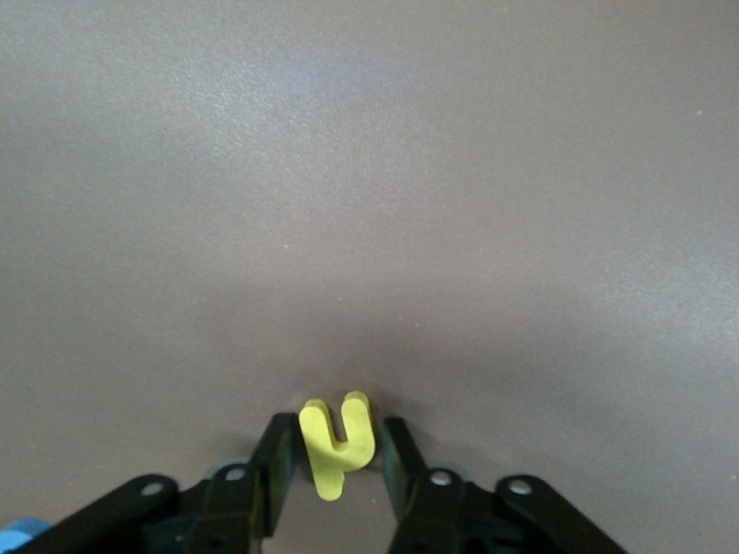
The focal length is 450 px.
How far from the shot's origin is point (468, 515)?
108mm

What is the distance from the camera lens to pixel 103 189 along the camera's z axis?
0.15m

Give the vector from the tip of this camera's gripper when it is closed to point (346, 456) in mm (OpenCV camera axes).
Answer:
(2, 0, -14)

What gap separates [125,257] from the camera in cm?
15.4

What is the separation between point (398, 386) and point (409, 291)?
3.3 cm

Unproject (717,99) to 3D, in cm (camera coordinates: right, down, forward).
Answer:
(10.9, -5.7, 14.0)

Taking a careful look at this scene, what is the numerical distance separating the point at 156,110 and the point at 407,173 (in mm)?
87

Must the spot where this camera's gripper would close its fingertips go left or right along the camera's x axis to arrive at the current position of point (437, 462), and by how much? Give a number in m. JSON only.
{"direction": "right", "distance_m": 0.033}

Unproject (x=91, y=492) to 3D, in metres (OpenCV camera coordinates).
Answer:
(-0.103, 0.078, 0.162)

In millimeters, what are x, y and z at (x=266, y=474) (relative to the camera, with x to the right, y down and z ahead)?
(-30, 55, 124)

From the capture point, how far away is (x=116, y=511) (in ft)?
0.33

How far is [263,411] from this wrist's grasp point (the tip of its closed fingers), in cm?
3.1

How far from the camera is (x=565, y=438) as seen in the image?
15.2cm

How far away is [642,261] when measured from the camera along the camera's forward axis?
146 mm

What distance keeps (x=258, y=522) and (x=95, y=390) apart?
0.09m

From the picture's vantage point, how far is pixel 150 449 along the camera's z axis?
0.16 metres

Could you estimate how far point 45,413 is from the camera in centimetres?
16.0

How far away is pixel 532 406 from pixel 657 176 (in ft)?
0.28

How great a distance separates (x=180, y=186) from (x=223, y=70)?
1.60 inches

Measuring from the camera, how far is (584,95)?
142mm

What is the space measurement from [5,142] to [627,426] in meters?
0.23

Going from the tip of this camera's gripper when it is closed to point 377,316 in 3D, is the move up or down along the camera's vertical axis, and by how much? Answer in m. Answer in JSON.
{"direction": "up", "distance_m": 0.047}
